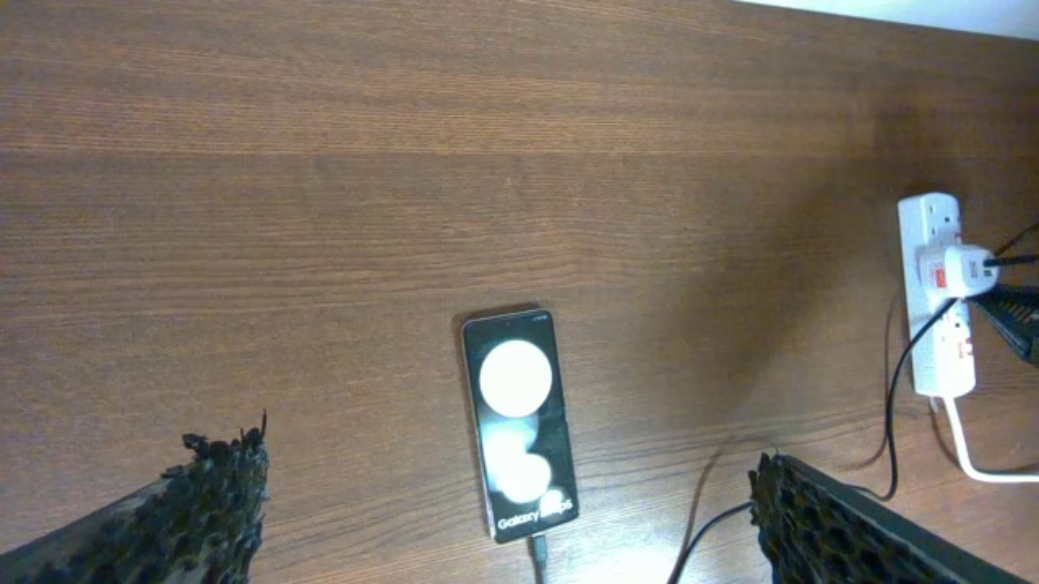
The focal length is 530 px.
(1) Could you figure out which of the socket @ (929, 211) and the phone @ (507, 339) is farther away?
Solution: the socket
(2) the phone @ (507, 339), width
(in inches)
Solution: 2.7 inches
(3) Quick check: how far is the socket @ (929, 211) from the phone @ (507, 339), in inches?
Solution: 18.2 inches
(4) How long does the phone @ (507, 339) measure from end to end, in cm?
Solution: 16.3 centimetres
